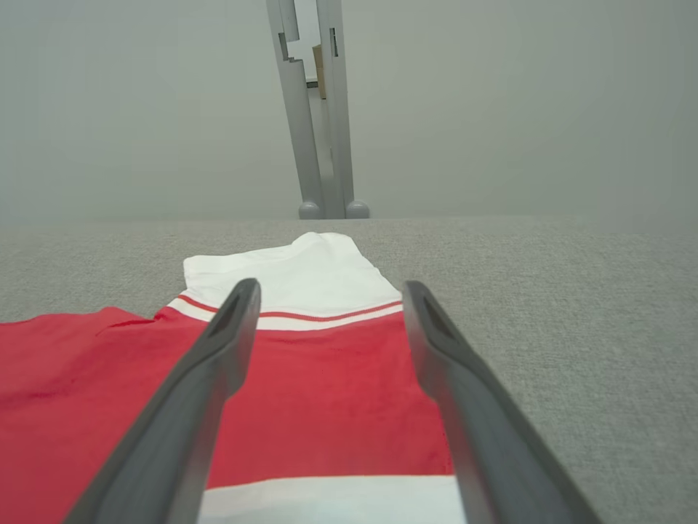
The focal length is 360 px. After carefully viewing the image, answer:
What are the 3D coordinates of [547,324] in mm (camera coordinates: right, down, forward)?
(113, 36, 214)

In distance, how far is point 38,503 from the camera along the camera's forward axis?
14.1 centimetres

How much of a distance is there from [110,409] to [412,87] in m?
0.515

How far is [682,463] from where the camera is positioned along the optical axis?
0.150 meters

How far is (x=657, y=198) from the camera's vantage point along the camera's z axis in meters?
0.568

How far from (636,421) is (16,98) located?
0.892 m

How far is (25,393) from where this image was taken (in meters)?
0.178

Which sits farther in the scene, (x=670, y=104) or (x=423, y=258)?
(x=670, y=104)

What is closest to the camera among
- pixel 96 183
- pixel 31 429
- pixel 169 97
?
pixel 31 429

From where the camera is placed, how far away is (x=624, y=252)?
27.1cm

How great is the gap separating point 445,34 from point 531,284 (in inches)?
15.09

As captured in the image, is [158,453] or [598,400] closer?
[158,453]

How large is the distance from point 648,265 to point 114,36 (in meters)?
0.689

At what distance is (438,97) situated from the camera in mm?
517

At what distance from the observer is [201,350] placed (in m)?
0.078

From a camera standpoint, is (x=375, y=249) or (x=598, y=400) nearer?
(x=598, y=400)

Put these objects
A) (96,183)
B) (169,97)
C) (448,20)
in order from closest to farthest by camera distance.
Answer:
1. (448,20)
2. (169,97)
3. (96,183)

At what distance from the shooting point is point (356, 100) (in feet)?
1.743

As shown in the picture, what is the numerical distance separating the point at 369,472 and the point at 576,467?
84 millimetres

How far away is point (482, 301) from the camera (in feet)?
0.760

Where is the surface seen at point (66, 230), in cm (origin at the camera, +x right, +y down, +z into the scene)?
(-31.9, -3.6, 37.3)

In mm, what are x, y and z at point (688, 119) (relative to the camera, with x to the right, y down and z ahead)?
(456, -191, 498)

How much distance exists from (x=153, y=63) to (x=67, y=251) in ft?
1.131
